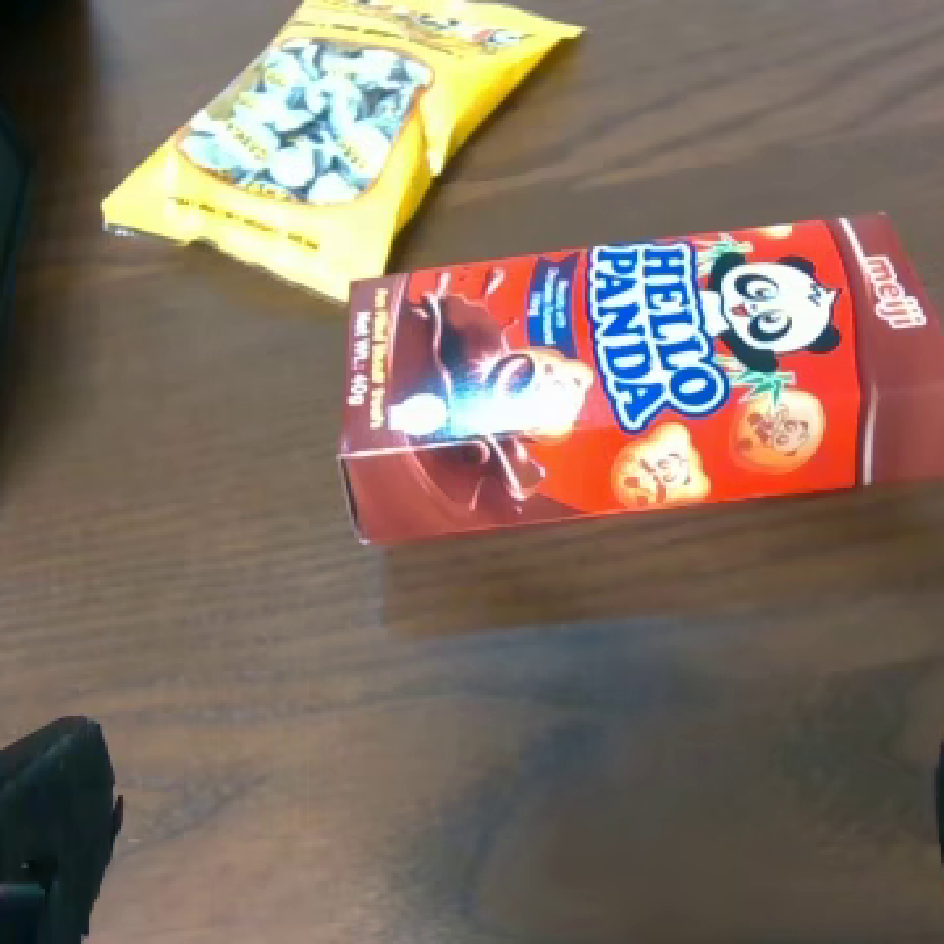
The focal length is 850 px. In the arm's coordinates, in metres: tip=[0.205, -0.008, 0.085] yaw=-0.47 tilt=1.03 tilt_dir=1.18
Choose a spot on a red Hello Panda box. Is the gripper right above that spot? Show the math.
Red Hello Panda box: pixel (704, 368)
Going straight down, the gripper lands at: (572, 901)
Gap right in the image ≈ 0.036 m
Gap up in the image ≈ 0.102 m
Image right, in the arm's axes = (cos(yaw), sin(yaw)) = (cos(-0.47), sin(-0.47)) = (0.892, -0.453)
Image up, in the arm's axes = (-sin(yaw), cos(yaw)) = (0.453, 0.892)
Move = gap right × image right + gap up × image up = 0.036 × (0.892, -0.453) + 0.102 × (0.453, 0.892) = (0.078, 0.075) m
Goal = tip + move = (0.205, -0.008) + (0.078, 0.075) = (0.283, 0.067) m
Distance to move = √(0.078² + 0.075²) = 0.108 m
Lined up (within 0.02 m)? 0.108 ≥ 0.02, so no
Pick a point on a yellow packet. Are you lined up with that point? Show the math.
Yellow packet: pixel (289, 179)
Going straight down, the gripper lands at: (572, 901)
Gap right in the image ≈ -0.085 m
Gap up in the image ≈ 0.211 m
Image right, in the arm's axes = (cos(yaw), sin(yaw)) = (cos(-0.47), sin(-0.47)) = (0.892, -0.453)
Image up, in the arm's axes = (-sin(yaw), cos(yaw)) = (0.453, 0.892)
Move = gap right × image right + gap up × image up = -0.085 × (0.892, -0.453) + 0.211 × (0.453, 0.892) = (0.020, 0.227) m
Goal = tip + move = (0.205, -0.008) + (0.020, 0.227) = (0.225, 0.219) m
Distance to move = √(0.020² + 0.227²) = 0.228 m
Lined up (within 0.02 m)? 0.228 ≥ 0.02, so no
